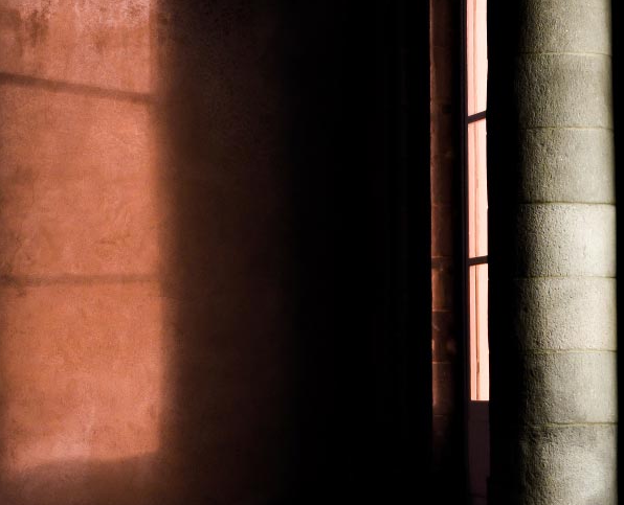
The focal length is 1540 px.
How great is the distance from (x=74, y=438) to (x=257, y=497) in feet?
4.18

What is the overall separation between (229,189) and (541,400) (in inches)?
158

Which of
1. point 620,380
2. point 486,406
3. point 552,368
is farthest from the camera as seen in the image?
point 486,406

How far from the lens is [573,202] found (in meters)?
6.55

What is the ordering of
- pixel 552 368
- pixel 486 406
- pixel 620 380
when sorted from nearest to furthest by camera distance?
pixel 552 368 → pixel 620 380 → pixel 486 406

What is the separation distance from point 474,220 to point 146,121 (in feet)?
7.23

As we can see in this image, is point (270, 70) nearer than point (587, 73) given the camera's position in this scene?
No

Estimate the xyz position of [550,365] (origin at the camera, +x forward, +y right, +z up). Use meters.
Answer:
(6.46, 0.99, -0.47)

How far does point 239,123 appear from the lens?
10109mm

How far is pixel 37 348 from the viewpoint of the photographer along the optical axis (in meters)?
9.54

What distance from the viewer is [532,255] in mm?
6517

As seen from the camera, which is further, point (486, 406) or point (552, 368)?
point (486, 406)

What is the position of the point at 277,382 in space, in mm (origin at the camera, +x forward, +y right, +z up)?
(10128, -224, -857)

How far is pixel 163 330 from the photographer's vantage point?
9.83m

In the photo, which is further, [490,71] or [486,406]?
[486,406]

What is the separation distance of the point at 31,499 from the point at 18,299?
1259 millimetres

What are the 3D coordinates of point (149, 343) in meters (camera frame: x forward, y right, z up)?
(9.80, -1.04, -0.58)

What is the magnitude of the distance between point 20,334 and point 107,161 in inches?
48.6

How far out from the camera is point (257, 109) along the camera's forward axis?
10.2 meters

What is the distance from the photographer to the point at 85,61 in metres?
9.79

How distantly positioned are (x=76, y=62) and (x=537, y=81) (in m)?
4.07

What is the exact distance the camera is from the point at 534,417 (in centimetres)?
646

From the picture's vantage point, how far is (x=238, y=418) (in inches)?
393
